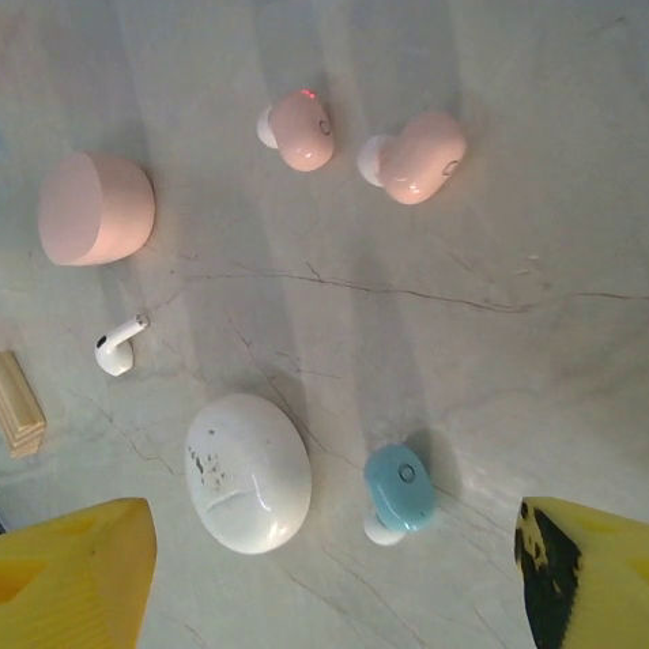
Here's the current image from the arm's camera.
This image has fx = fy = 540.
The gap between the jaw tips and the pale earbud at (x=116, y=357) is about 161 mm.
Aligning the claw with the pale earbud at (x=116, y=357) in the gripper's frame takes 90 mm to the left and 39 mm down.
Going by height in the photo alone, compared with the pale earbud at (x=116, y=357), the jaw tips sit lower.
